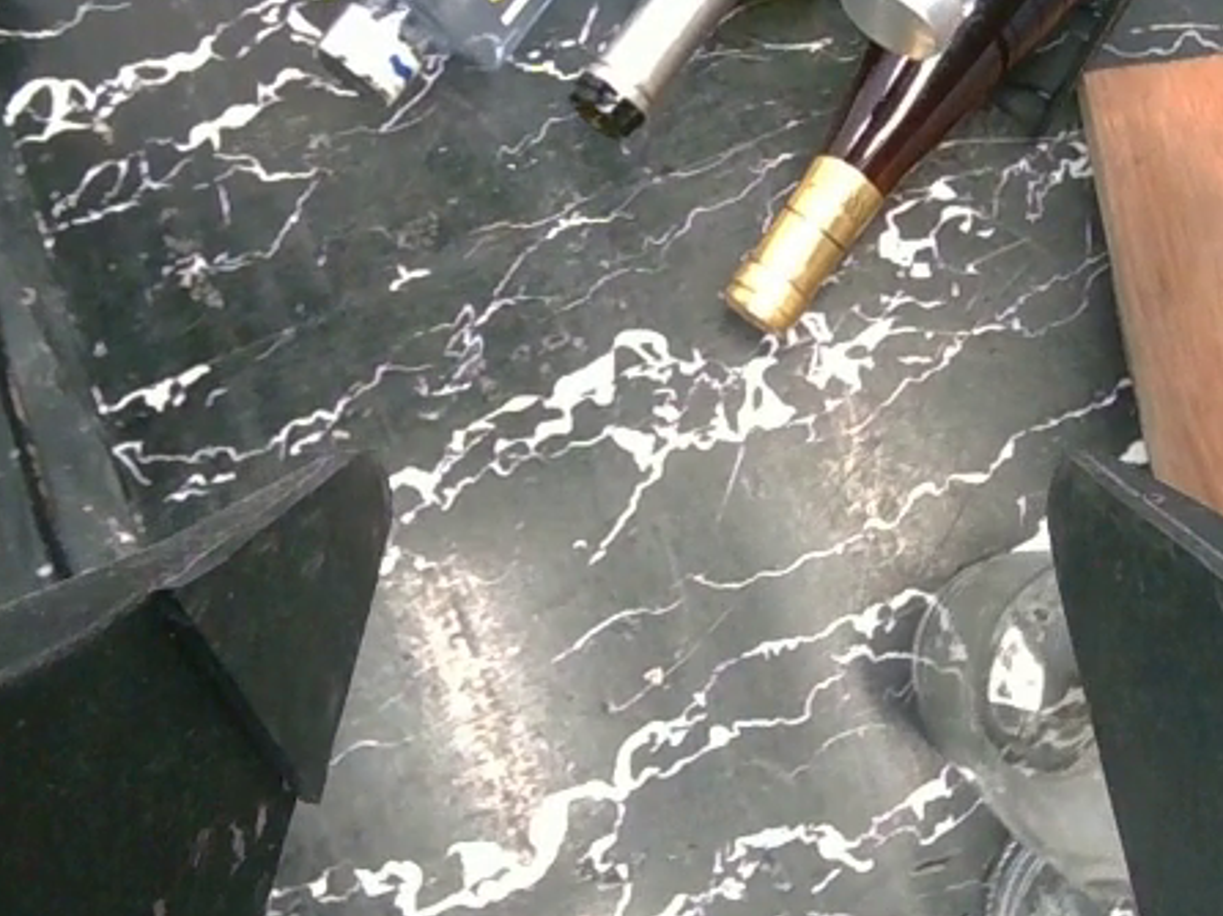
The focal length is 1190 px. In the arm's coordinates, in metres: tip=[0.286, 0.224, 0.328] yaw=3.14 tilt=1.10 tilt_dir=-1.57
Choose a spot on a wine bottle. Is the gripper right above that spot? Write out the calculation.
Wine bottle: at (919, 97)
Where the gripper would land: (720, 551)
Gap right in the image ≈ 0.073 m
Gap up in the image ≈ 0.158 m
Image right, in the arm's axes = (cos(yaw), sin(yaw)) = (cos(3.14), sin(3.14)) = (-1.000, 0.002)
Image up, in the arm's axes = (-sin(yaw), cos(yaw)) = (-0.002, -1.000)
Move = gap right × image right + gap up × image up = 0.073 × (-1.000, 0.002) + 0.158 × (-0.002, -1.000) = (-0.073, -0.158) m
Goal = tip + move = (0.286, 0.224) + (-0.073, -0.158) = (0.213, 0.066) m
Length of the move = √((-0.073)² + (-0.158)²) = 0.174 m
Lined up (within 0.02 m)? 0.174 ≥ 0.02, so no
